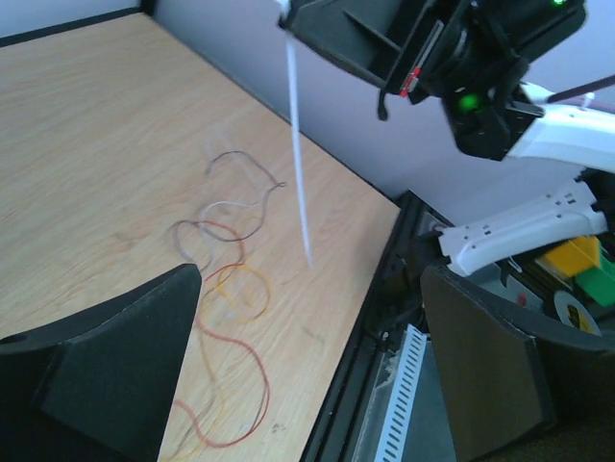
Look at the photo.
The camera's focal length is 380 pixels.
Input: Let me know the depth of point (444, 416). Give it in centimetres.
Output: 57.9 cm.
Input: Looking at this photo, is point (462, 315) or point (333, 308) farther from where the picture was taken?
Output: Point (333, 308).
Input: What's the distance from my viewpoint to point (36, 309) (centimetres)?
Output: 41.0 cm.
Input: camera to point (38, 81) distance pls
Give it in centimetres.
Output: 57.7 cm.
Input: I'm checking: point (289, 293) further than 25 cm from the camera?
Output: Yes.
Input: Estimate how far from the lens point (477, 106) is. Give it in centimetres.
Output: 31.9 cm.
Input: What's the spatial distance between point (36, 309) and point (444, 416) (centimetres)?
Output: 57.4 cm.
